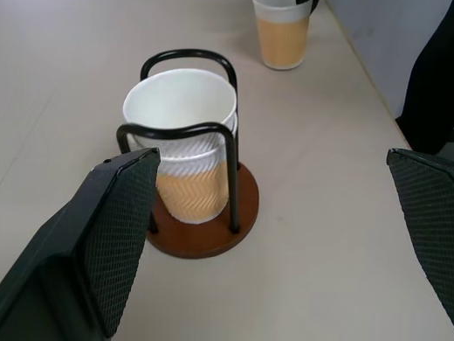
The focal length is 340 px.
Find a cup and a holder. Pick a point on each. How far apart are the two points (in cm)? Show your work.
Cup: at (283, 19), depth ≈ 36.8 cm
Holder: at (180, 240), depth ≈ 26.0 cm
Difference across the image ≈ 22.3 cm
Depth difference = 36.8 - 26.0 = 10.8 cm
Total distance = √(difference across the image² + depth difference²) = √(22.3² + 10.8²) = 24.8 cm
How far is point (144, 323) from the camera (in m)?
0.233
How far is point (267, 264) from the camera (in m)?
0.262
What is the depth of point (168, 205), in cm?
25.6
